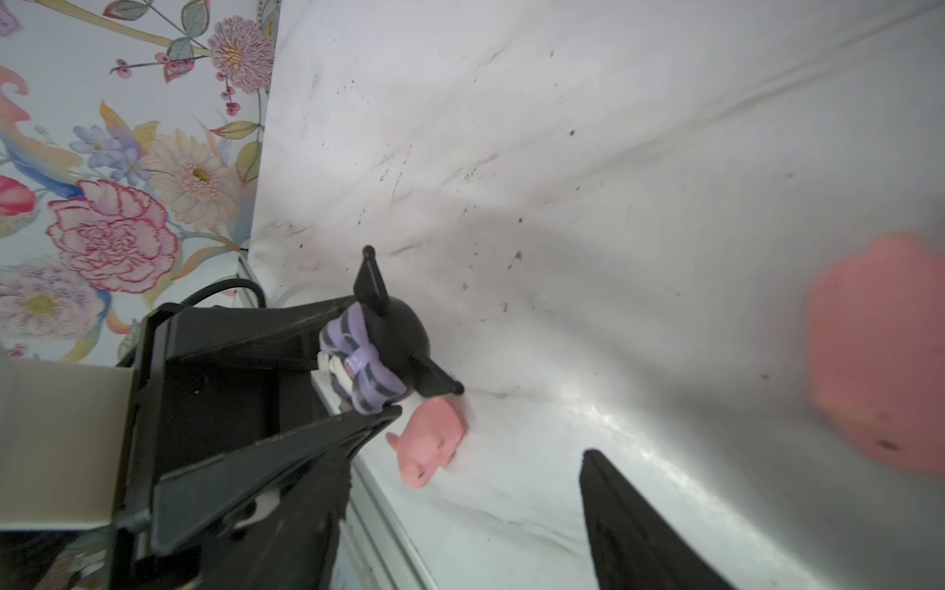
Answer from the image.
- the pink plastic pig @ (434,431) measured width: 40mm
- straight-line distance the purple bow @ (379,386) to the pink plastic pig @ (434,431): 88mm
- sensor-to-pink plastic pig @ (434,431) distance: 173mm
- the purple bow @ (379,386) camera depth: 98mm
